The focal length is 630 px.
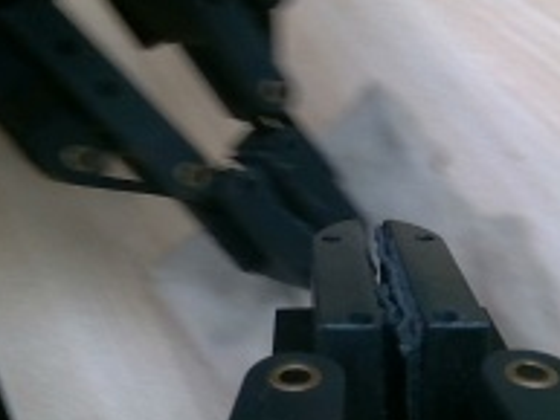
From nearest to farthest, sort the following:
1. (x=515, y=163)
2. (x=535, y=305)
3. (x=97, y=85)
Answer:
(x=97, y=85), (x=535, y=305), (x=515, y=163)

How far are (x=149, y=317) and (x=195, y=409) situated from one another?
0.031 metres

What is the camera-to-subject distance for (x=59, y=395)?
174 mm

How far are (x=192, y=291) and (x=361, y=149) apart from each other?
0.216ft

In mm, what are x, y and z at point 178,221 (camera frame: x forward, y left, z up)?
(194, 30, -4)

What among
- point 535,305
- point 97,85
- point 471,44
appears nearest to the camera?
point 97,85

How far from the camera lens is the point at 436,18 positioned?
21.1cm

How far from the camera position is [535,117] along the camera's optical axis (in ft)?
0.612

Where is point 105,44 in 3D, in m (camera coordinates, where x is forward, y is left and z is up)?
(0.235, 0.063, 0.060)

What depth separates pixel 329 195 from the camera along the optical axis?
0.153 metres

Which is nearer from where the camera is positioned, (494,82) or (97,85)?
(97,85)

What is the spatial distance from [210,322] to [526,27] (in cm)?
13.8

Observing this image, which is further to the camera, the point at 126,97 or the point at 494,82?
the point at 494,82

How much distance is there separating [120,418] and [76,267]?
0.160ft

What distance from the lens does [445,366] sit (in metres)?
0.066

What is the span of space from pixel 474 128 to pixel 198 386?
110mm

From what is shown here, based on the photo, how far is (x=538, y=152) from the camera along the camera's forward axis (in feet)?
0.594

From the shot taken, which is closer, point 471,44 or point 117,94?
point 117,94

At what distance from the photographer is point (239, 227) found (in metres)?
0.142

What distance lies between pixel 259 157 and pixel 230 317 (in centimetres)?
5.1

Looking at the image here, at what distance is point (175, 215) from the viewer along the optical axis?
0.195 meters

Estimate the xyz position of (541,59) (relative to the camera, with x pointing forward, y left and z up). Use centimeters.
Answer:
(19.6, -8.3, 4.8)

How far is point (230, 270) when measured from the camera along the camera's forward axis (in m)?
0.182
